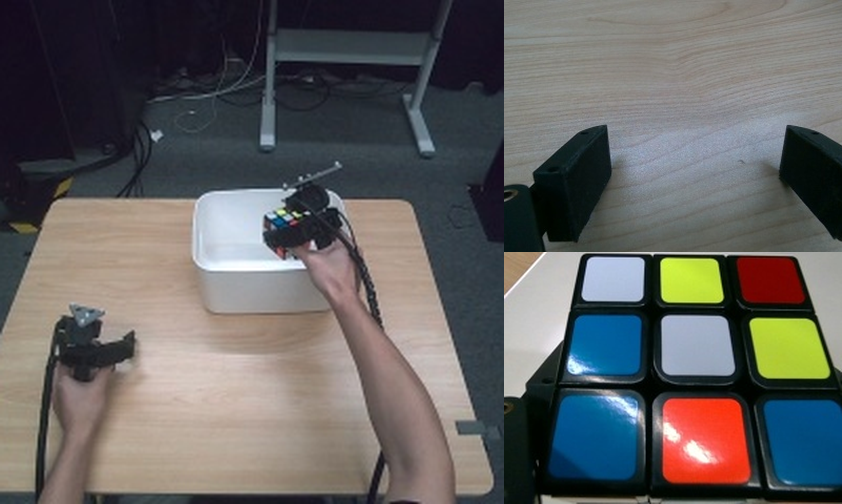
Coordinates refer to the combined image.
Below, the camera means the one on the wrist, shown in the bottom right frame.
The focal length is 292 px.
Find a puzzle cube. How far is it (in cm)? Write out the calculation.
Pixel: (697, 369)
Endpoints: (557, 378), (836, 378)
Size in the image = 836 − 557 = 279 px
True size ≈ 5.2 cm
Distance = focal length × true size / size in the image = 292 × 5.2 / 279 = 5.4 cm
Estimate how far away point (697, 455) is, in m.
0.05
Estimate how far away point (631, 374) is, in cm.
5.4
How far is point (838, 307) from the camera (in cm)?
17.5
